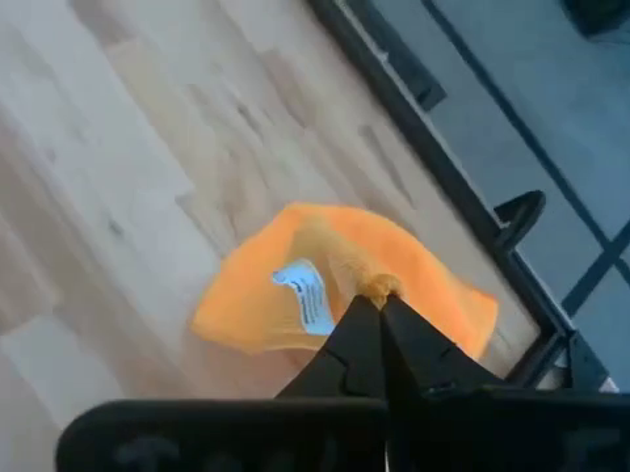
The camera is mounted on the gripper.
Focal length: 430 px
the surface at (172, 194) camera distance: 36.2 centimetres
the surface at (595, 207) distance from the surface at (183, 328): 204.6 centimetres
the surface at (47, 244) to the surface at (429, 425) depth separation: 25.8 centimetres
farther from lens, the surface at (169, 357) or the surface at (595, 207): the surface at (595, 207)
